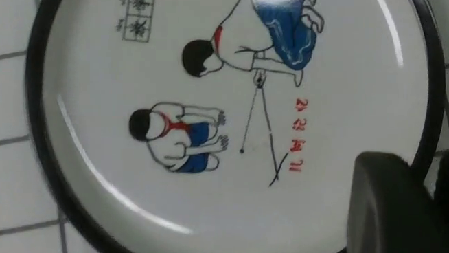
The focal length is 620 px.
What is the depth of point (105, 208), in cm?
29.1
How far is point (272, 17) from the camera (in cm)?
31.3
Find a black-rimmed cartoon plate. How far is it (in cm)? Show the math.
Location: (233, 74)
Edges: (25, 76), (444, 76)
Size in pixels = 444 - 25 = 419 px
Physical size ≈ 20.1 cm
Depth = focal length * physical size / size in pixels = 620 * 20.1 / 419 = 29.7 cm
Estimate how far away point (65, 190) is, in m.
0.29
